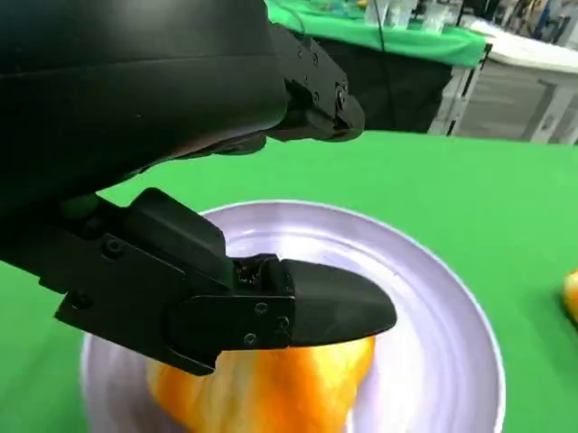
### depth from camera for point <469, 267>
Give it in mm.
About 261 mm from the camera.

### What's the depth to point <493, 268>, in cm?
Its depth is about 26.3 cm.

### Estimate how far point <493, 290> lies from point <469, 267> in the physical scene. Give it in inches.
It comes to 1.0 in.

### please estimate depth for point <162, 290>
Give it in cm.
Somewhere near 8.4 cm.

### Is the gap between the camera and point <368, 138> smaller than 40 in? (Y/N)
Y.

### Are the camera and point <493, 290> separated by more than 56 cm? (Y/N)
N.

